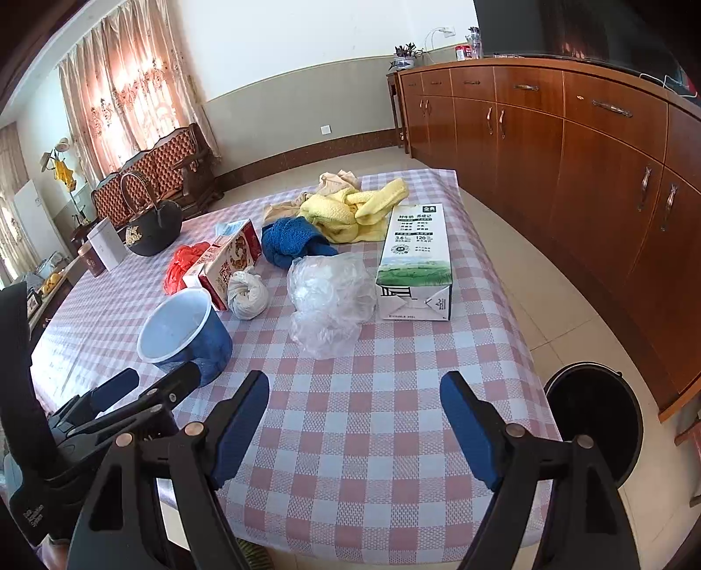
(1) Is point (334, 229) less than 100 mm out from the lens?
Solution: No
(2) Is the green-and-white milk carton at (414, 259) less than 400 mm out from the lens?
Solution: Yes
(3) Is the red-and-white box at (231, 259) less than 110 mm out from the lens?
Solution: No
(4) Is the white wad at (247, 293) less than 300 mm out from the lens?
Solution: Yes
(5) Is point (388, 187) less than 310 mm out from the lens?
Solution: Yes
(6) Is the red plastic bag at (184, 262) less than 640 mm out from the lens?
Solution: Yes
(7) Range to point (430, 90) (millimeters)?
Solution: About 1206 mm
